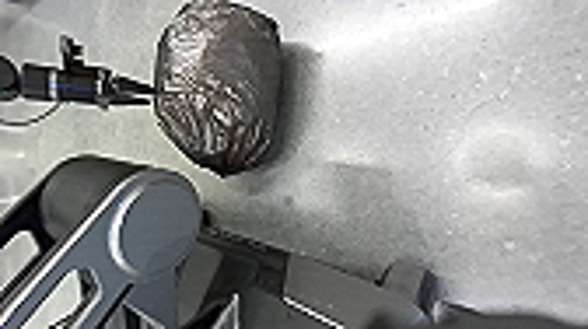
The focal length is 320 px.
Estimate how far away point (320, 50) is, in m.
0.68
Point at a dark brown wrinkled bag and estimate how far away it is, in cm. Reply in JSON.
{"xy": [218, 68], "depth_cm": 59.7}
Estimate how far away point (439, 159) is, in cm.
56.0
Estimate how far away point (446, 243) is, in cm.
55.1
